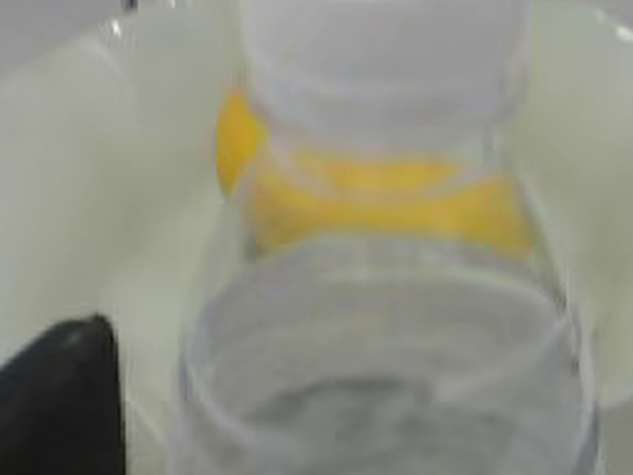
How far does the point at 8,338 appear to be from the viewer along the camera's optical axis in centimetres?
29.2

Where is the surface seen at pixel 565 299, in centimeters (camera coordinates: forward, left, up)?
(32.3, -6.6, -1.6)

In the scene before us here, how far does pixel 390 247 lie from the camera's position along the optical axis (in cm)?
14.3

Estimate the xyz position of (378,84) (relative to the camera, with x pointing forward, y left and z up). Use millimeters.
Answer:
(124, -6, 16)

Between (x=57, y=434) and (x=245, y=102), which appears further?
(x=245, y=102)

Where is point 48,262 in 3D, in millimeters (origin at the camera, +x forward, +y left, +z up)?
(325, 69, -6)

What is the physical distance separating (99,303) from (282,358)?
196mm

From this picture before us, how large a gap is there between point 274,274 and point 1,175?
0.642ft

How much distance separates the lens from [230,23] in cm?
38.9

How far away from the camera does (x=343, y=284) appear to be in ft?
0.475

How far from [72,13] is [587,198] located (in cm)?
18.6

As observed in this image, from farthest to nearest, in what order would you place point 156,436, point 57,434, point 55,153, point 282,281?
point 55,153, point 156,436, point 282,281, point 57,434

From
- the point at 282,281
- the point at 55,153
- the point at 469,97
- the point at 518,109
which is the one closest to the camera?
the point at 469,97

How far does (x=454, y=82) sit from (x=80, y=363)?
0.046 m

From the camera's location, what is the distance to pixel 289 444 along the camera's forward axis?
0.485 feet

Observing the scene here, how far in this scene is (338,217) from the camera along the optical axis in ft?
0.463

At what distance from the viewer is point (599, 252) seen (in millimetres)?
333

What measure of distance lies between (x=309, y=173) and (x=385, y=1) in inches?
1.03

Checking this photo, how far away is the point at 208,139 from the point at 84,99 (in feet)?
0.135

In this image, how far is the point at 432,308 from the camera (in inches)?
5.70

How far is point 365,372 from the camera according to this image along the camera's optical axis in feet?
0.477

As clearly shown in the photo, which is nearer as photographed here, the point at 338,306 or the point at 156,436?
the point at 338,306

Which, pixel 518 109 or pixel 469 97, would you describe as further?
pixel 518 109
